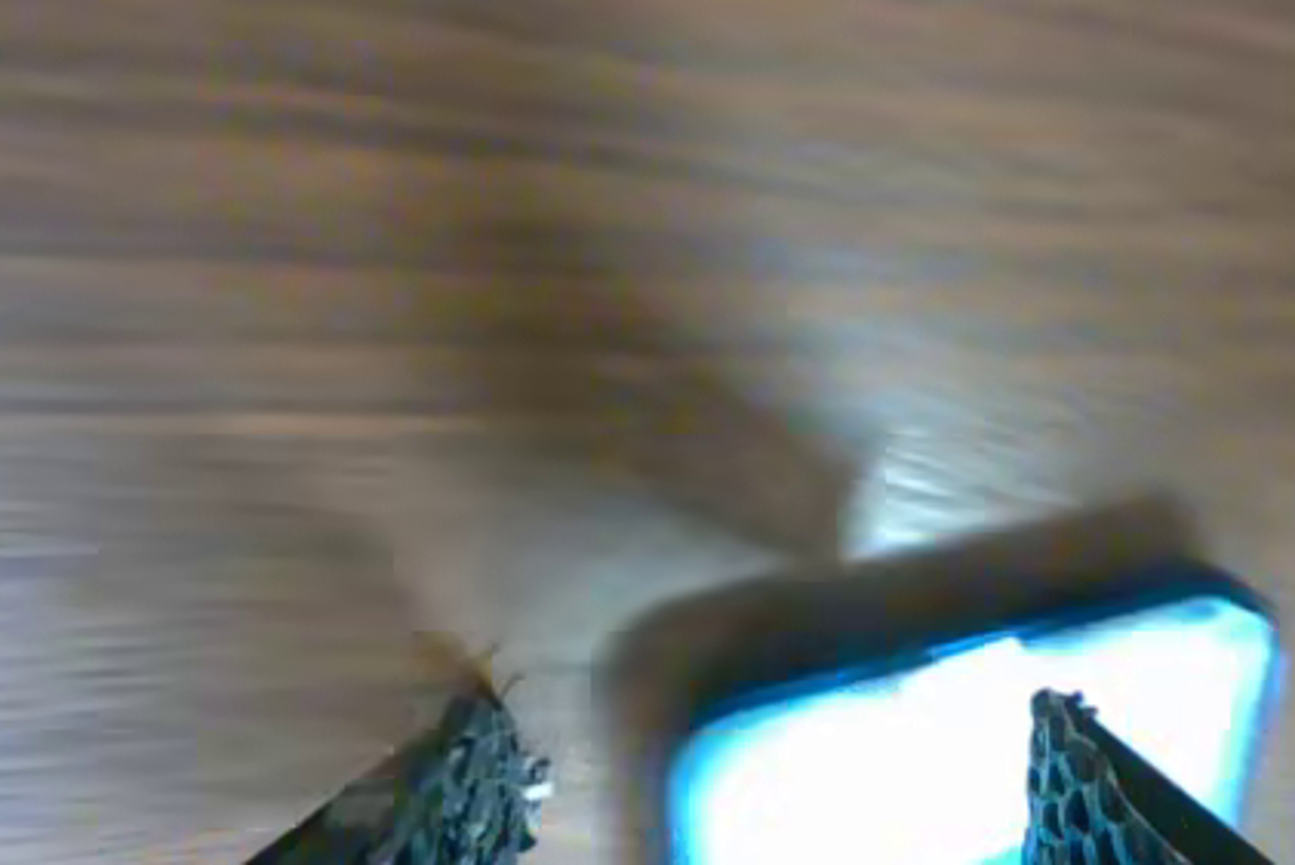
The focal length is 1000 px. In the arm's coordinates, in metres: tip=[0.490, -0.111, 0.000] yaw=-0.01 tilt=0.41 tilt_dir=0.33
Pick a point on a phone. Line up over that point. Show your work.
Phone: at (853, 777)
Going straight down, the gripper lands at: (766, 729)
Error right in the picture ≈ 0.010 m
Error up in the picture ≈ -0.008 m
Picture right, in the arm's axes = (cos(yaw), sin(yaw)) = (cos(-0.01), sin(-0.01)) = (1.000, -0.010)
Picture up, in the arm's axes = (-sin(yaw), cos(yaw)) = (0.010, 1.000)
Move = error right × picture right + error up × picture up = 0.010 × (1.000, -0.010) + (-0.008) × (0.010, 1.000) = (0.010, -0.008) m
New position = tip + move = (0.490, -0.111) + (0.010, -0.008) = (0.500, -0.119) m
Distance to move = √(0.010² + (-0.008)²) = 0.013 m
Lined up before the move (within 0.02 m)? 0.013 < 0.02, so yes
